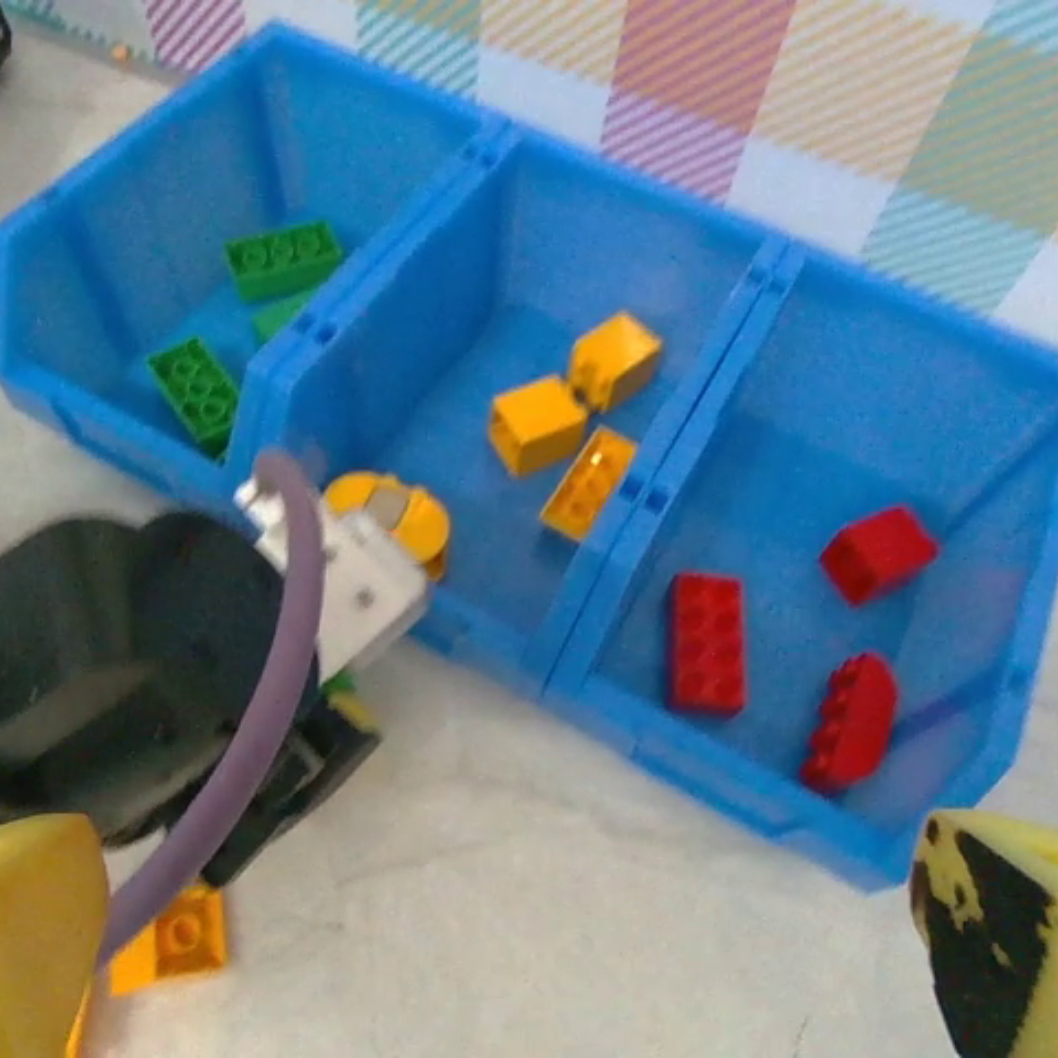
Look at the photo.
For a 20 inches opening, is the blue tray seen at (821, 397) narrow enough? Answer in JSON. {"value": true}
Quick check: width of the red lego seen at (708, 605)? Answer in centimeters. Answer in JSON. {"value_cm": 3.3}
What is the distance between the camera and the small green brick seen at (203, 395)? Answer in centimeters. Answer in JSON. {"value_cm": 44.8}
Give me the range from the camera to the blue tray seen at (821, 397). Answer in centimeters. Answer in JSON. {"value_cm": 45.6}
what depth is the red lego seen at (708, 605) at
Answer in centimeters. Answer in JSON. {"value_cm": 40.8}
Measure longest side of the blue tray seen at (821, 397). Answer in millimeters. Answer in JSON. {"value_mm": 458}
